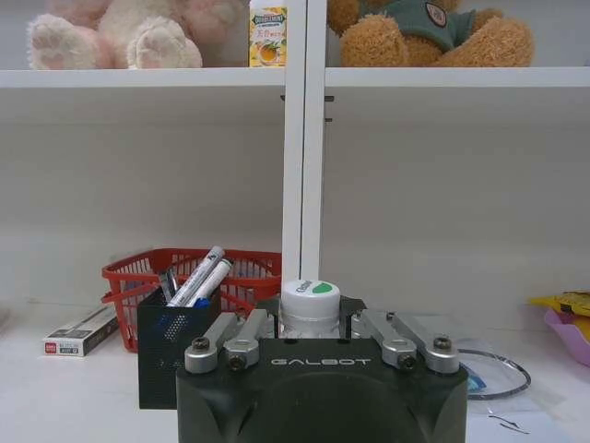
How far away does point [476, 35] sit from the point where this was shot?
Maybe 37.8 centimetres.
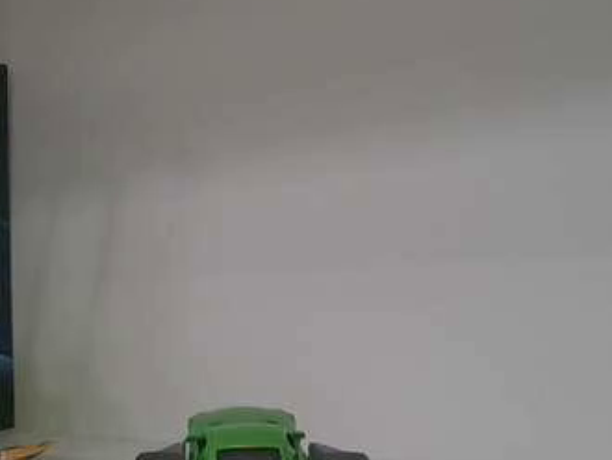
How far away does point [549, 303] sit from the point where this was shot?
Maybe 32.6 centimetres.
